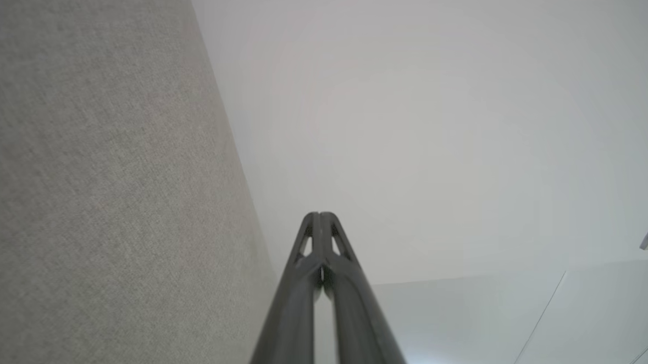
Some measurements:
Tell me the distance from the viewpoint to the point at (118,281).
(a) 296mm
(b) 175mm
b
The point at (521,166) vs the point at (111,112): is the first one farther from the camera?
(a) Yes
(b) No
a
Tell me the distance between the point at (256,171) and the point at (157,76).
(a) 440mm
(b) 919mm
a
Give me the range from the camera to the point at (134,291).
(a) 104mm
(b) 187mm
b
